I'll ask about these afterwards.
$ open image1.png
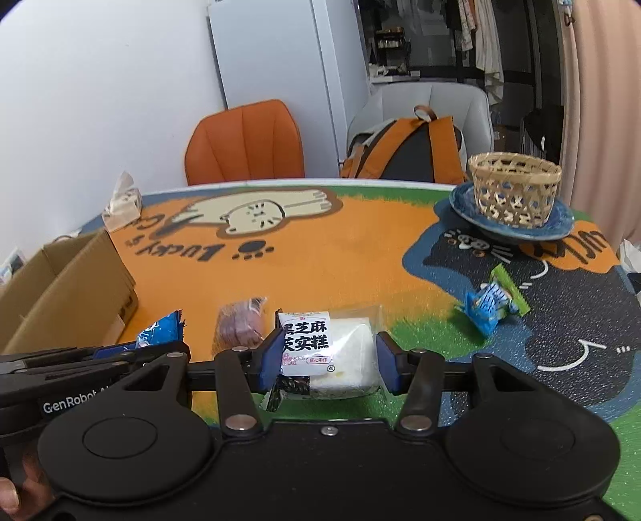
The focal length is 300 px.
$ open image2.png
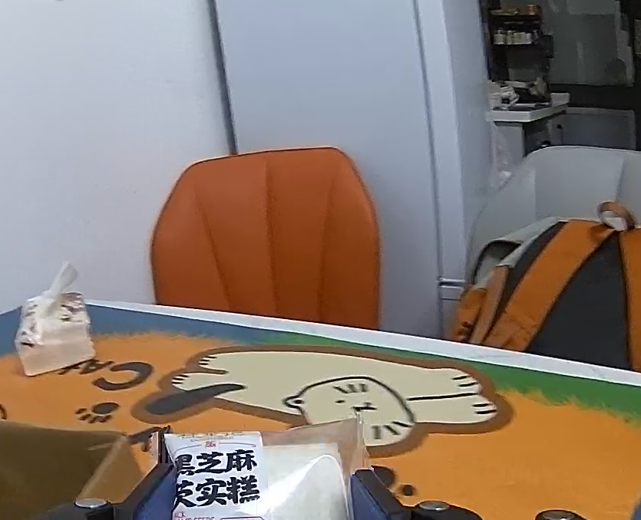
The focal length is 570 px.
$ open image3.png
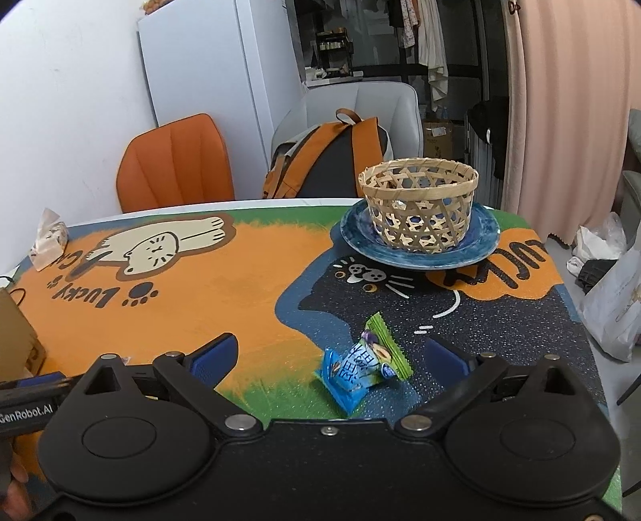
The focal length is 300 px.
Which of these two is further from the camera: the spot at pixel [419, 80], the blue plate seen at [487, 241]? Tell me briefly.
It's the spot at pixel [419, 80].

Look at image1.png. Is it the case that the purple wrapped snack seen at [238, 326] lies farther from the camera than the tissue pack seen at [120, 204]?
no

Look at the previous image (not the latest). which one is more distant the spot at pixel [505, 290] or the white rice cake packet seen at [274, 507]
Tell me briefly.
I'd go with the spot at pixel [505, 290].

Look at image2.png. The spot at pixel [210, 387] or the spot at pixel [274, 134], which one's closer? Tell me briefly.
I'd say the spot at pixel [210, 387].

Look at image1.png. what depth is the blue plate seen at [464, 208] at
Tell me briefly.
That's 0.311 m.

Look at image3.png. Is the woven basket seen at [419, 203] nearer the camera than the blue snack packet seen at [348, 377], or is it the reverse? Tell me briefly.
Pretty sure it's the blue snack packet.

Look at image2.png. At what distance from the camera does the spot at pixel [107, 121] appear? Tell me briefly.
Depth: 1.050 m.

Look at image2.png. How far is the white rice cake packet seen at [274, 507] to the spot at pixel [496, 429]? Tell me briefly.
Looks like 0.350 m.

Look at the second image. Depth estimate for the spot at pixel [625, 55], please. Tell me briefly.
2.692 m, roughly.

